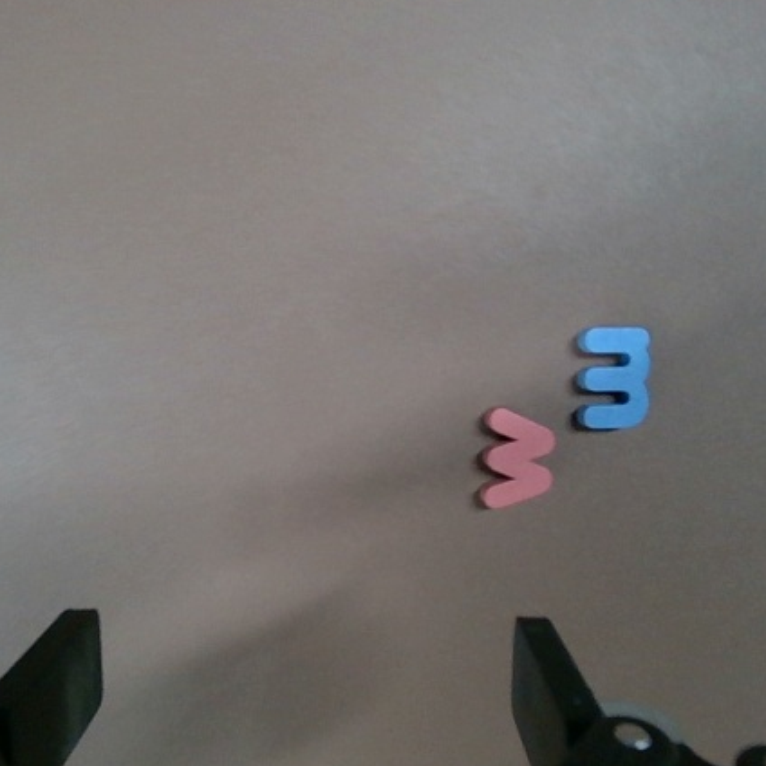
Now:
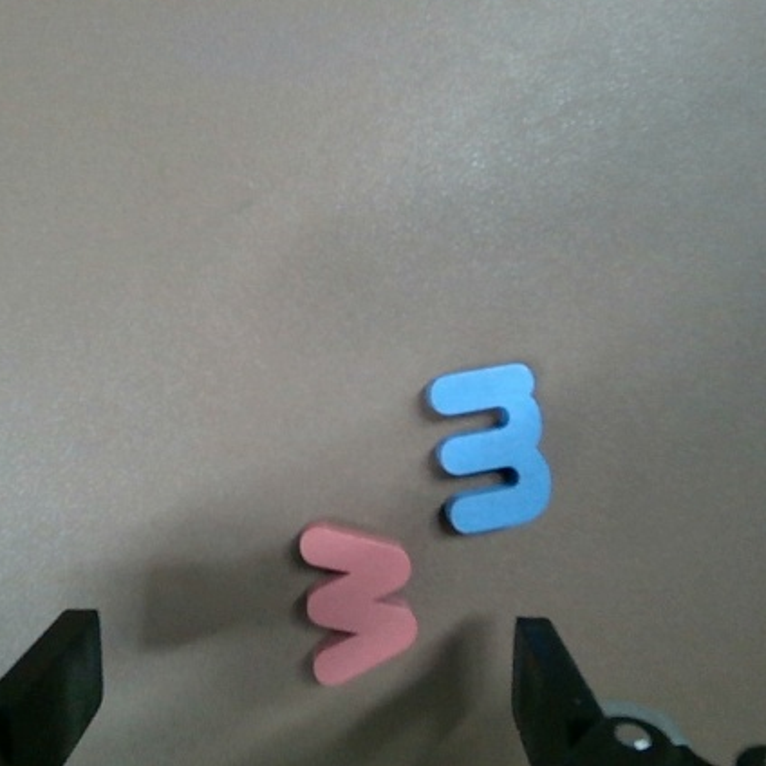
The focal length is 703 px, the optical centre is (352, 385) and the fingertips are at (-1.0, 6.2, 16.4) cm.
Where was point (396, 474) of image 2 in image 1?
[550, 386]
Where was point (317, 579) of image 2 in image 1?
[494, 442]
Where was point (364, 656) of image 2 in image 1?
[518, 493]
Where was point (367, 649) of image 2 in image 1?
[521, 489]
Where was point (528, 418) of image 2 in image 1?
[642, 362]
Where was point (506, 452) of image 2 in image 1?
[624, 382]
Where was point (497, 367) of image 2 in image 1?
[626, 328]
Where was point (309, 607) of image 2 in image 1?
[488, 458]
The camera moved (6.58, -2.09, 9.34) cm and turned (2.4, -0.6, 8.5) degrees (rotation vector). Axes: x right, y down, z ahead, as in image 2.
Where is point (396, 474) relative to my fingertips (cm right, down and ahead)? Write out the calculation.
Same point in image 1: (550, 386)
Lens distortion: small
Without the rotation = (550, 386) rotated by (-2.4, 0.6, -8.5) degrees = (558, 385)
Disparity in x = 558 - 396 = 162 px
Pixels from centre = 558 - 352 = 206 px
Depth = (focal length * move right - pixels from centre * move ahead) / disparity = (703 * 6.58 - 206 * 9.34) / 162 = (4625.74 - 1924.04) / 162 = 2701.7 / 162 = 16.7 cm
Right of the camera = (x - centre x) * depth / focal length = (396 - 352) * 16.7 / 703 = 1.0 cm
Down from the camera = (y - centre y) * depth / focal length = (474 - 385) * 16.7 / 703 = 2.1 cm
Offset = (right, down, depth) - fingertips = (1.0, 2.1, 16.7) - (-1.0, 6.2, 16.4) = (2.0, -4.1, 0.3) cm
Is that point where the fingertips would close? no
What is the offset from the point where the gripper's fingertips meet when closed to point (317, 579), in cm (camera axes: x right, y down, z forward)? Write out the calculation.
Same point in image 1: (494, 442)
Lens distortion: small
Without the rotation = (494, 442) rotated by (-2.4, 0.6, -8.5) degrees = (511, 449)
Disparity in x = 511 - 317 = 194 px
Pixels from centre = 511 - 352 = 159 px
Depth = (focal length * move right - pixels from centre * move ahead) / disparity = (703 * 6.58 - 159 * 9.34) / 194 = (4625.74 - 1485.06) / 194 = 3140.68 / 194 = 16.2 cm
Right of the camera = (x - centre x) * depth / focal length = (317 - 352) * 16.2 / 703 = -0.8 cm
Down from the camera = (y - centre y) * depth / focal length = (579 - 385) * 16.2 / 703 = 4.5 cm
Offset = (right, down, depth) - fingertips = (-0.8, 4.5, 16.2) - (-1.0, 6.2, 16.4) = (0.2, -1.7, -0.2) cm
Is that point where the fingertips would close? maybe
